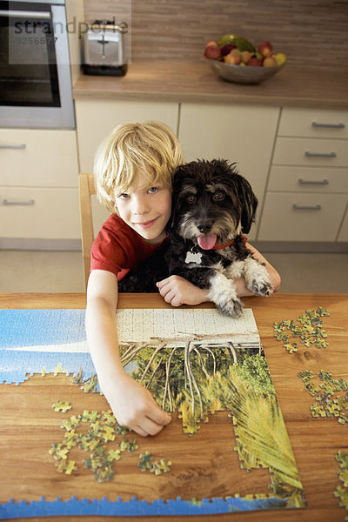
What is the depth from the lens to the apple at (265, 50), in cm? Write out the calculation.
Edges: (265, 41), (265, 58)
Physical size across the view ≈ 10.6 cm
Size in the image = 58 - 41 = 17 px
Focal length ≈ 410 px
Depth = focal length * physical size / size in the image = 410 * 10.6 / 17 = 255.6 cm
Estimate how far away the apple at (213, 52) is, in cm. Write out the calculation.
Edges: (204, 53), (220, 53)
Physical size across the view ≈ 10.6 cm
Size in the image = 220 - 204 = 16 px
Depth = focal length * physical size / size in the image = 410 * 10.6 / 16 = 271.6 cm
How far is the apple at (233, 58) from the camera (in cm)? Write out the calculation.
Edges: (224, 58), (240, 58)
Physical size across the view ≈ 10.5 cm
Size in the image = 240 - 224 = 16 px
Depth = focal length * physical size / size in the image = 410 * 10.5 / 16 = 269.1 cm
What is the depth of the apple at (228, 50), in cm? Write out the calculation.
Edges: (221, 56), (233, 44)
Physical size across the view ≈ 10.7 cm
Size in the image = sqrt((233 - 221)^2 + (56 - 44)^2) = 17 px
Depth = focal length * physical size / size in the image = 410 * 10.7 / 17 = 258.1 cm
